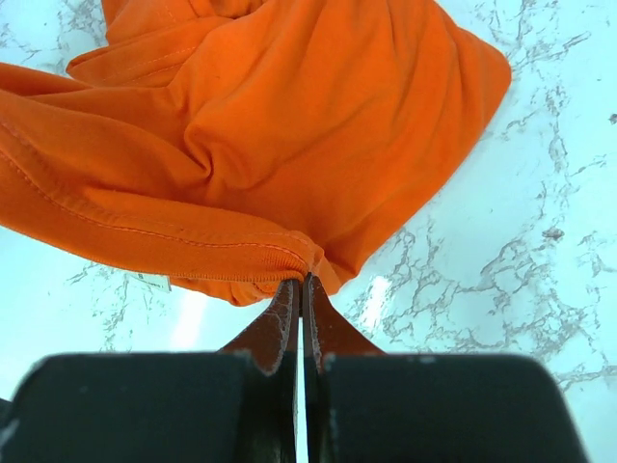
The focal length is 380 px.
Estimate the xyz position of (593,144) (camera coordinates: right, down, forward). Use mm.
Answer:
(185, -57, 240)

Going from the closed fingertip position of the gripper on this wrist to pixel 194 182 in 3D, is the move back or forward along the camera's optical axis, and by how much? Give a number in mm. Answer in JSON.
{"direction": "forward", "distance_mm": 43}

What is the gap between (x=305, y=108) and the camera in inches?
7.73

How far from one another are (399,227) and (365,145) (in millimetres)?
57

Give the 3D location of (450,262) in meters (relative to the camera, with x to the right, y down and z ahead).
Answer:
(0.094, 0.020, 0.245)

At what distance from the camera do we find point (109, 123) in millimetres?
157

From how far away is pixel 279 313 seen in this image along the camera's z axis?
104 mm

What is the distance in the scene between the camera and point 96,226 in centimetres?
14.1

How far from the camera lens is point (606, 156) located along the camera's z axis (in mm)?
240

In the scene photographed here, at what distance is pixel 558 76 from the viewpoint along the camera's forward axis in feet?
0.79

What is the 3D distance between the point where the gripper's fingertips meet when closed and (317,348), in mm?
70

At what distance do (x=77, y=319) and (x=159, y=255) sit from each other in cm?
16.7

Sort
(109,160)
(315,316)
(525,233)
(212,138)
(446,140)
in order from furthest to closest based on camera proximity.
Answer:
(525,233), (446,140), (212,138), (109,160), (315,316)

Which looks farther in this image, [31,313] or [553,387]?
[31,313]

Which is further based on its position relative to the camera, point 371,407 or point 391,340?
point 391,340

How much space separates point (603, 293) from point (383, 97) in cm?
19.0

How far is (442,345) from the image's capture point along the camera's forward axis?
0.24 metres

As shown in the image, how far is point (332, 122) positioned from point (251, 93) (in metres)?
0.04

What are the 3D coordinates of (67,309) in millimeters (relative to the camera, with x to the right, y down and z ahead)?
(-166, 53, 258)

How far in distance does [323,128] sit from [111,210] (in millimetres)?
112

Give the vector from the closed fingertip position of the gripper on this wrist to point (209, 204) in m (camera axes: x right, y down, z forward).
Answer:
(-0.049, -0.035, 0.048)

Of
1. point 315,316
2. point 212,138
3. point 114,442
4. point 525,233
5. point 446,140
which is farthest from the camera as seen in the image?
point 525,233

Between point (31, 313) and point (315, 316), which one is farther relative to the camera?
point (31, 313)

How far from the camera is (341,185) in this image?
8.49 inches

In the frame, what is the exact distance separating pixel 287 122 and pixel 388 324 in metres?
0.14

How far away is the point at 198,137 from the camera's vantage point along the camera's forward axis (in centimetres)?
18.9

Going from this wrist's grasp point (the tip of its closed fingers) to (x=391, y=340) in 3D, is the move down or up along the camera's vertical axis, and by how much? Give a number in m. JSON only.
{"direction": "down", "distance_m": 0.050}
